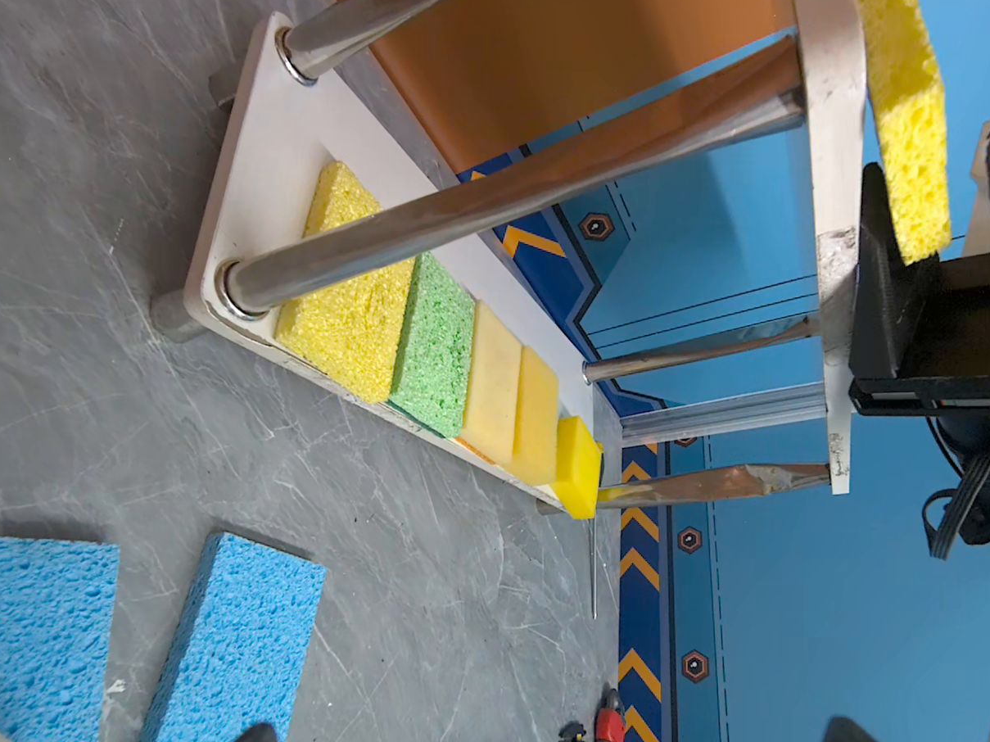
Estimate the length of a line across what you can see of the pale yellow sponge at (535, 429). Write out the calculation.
Physical span ≈ 11.5 cm
Endpoints: (528, 484), (545, 364)
Apparent span = √((545 − 528)² + (484 − 364)²) = 121 px
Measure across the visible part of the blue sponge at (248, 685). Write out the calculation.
Physical span ≈ 7.7 cm
Endpoints: (168, 657), (293, 701)
Apparent span = √((293 − 168)² + (701 − 657)²) = 133 px
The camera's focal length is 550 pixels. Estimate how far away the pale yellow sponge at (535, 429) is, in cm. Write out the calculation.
Depth = focal length × physical span ÷ apparent span = 550 × 11.5 ÷ 121 = 52.3 cm
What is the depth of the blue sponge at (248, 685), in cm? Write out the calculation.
Depth = focal length × physical span ÷ apparent span = 550 × 7.7 ÷ 133 = 31.8 cm
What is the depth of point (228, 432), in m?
0.341
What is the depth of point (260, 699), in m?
0.320
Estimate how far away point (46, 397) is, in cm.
26.1
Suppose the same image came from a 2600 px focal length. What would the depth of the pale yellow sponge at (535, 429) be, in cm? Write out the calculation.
Depth = focal length × physical span ÷ apparent span = 2600 × 11.5 ÷ 121 = 247.1 cm
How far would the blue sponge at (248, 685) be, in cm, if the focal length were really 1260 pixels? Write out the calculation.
Depth = focal length × physical span ÷ apparent span = 1260 × 7.7 ÷ 133 = 72.9 cm
